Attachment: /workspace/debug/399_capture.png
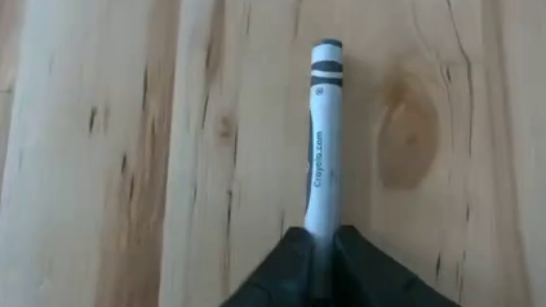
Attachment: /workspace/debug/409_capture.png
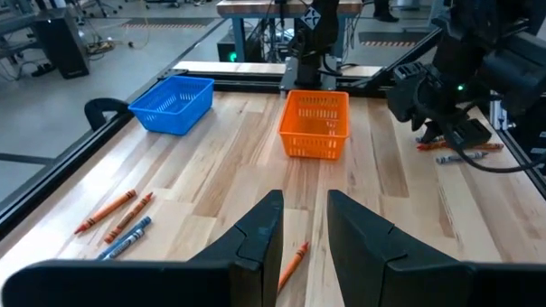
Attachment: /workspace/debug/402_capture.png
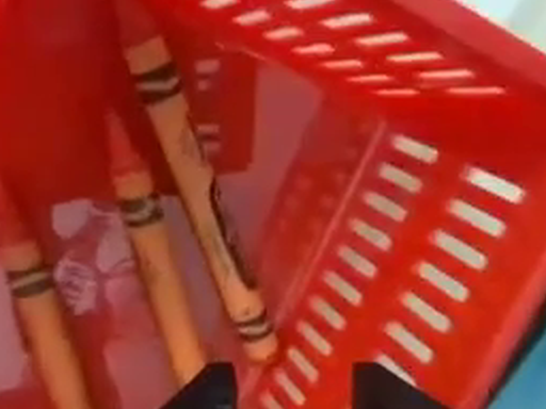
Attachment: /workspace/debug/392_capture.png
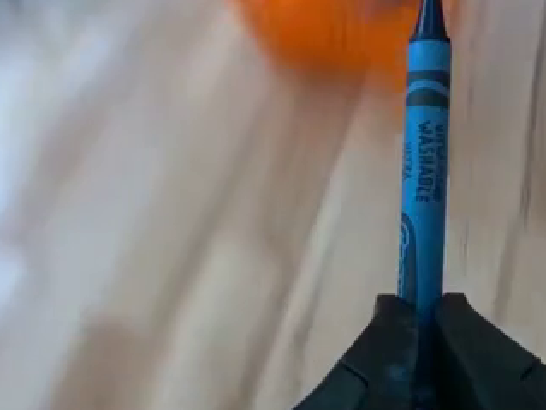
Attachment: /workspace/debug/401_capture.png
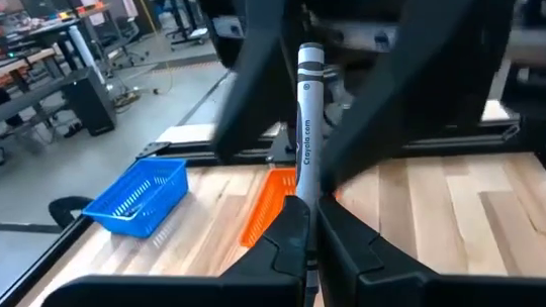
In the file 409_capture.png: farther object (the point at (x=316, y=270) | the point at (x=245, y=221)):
The point at (x=316, y=270)
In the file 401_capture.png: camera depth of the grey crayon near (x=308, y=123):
10 cm
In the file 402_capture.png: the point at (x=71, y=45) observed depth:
14 cm
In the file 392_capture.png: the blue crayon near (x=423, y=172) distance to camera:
10 cm
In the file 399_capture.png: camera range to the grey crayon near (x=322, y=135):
9 cm
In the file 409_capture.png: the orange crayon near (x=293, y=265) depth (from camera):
34 cm
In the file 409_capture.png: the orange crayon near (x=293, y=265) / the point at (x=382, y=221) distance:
28 cm
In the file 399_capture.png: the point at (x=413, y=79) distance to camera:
10 cm
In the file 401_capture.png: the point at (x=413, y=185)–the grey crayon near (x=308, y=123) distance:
44 cm
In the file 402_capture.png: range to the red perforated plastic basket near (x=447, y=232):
14 cm
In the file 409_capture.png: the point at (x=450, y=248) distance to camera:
34 cm
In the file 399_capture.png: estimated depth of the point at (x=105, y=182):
10 cm
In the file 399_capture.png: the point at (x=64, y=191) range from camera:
10 cm
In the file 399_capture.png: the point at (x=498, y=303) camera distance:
9 cm
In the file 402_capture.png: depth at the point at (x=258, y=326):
17 cm
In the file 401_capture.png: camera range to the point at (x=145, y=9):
550 cm
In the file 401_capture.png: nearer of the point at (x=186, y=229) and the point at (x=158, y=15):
The point at (x=186, y=229)
